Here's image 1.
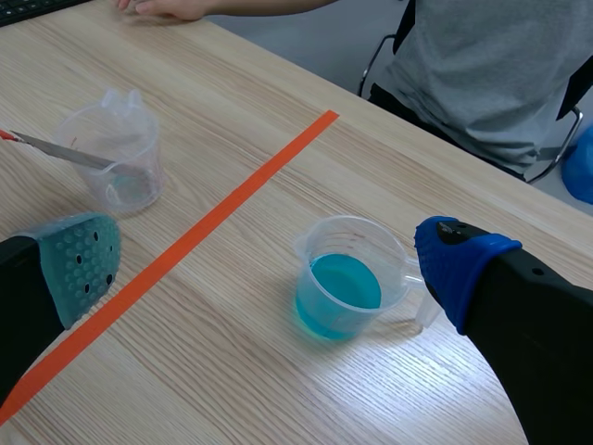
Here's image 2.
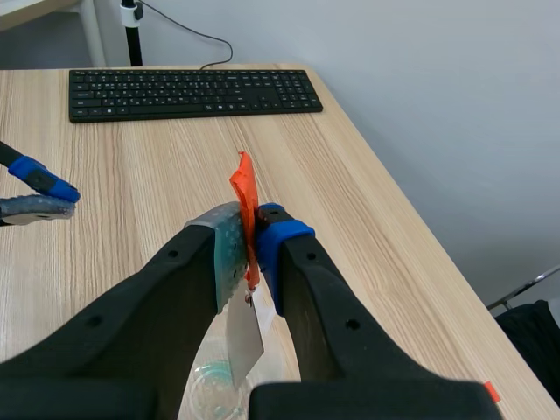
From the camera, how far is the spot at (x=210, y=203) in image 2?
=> Around 18.0 inches.
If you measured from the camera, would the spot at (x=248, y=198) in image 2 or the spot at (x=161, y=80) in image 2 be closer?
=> The spot at (x=248, y=198) in image 2, I think.
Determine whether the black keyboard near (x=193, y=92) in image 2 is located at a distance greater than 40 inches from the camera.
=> no
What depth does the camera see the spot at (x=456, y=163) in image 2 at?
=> Somewhere near 30.1 inches.
